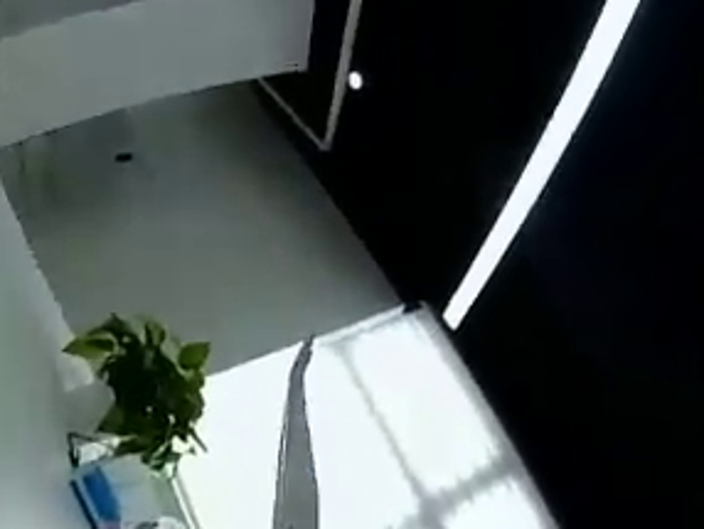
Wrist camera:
Question: The potted plant at <144, 382>: more than 2m from the lens or not? Write 1 for yes and 0 for no.
Answer: 0

Question: What's the camera depth reading for pixel <461, 451> in m?
Answer: 2.72m

Question: Depth estimate for pixel <99, 62>, please. [m]
Answer: 2.40m

Question: Find the distance between the potted plant at <144, 382> and pixel <461, 451>. [m]
Answer: 2.10m

Question: Give me the depth of pixel <126, 148>. [m]
Answer: 3.29m

Question: What is the depth value of pixel <294, 330> in m?
Answer: 2.85m

